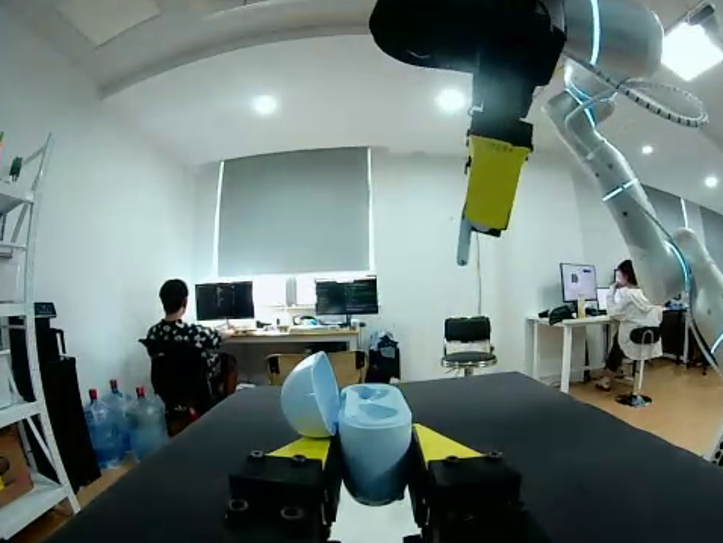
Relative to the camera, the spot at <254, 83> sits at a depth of 6.1 feet.
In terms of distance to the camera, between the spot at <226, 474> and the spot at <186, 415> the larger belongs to the spot at <186, 415>.
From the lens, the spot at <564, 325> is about 6.6 feet away.
